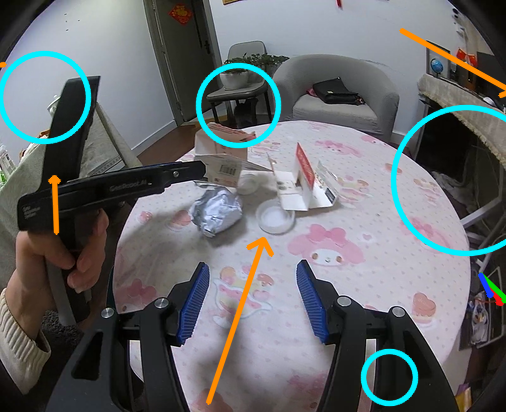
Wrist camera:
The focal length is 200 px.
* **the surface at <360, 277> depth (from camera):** 14.7 cm
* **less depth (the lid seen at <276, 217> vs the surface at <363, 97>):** the lid seen at <276, 217>
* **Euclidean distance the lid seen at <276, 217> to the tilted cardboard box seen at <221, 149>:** 9.3 cm
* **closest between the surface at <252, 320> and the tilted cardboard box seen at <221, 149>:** the surface at <252, 320>
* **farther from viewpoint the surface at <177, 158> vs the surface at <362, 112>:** the surface at <177, 158>
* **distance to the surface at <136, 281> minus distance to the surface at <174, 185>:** -11.0 cm
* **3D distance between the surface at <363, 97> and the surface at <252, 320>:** 132.7 cm
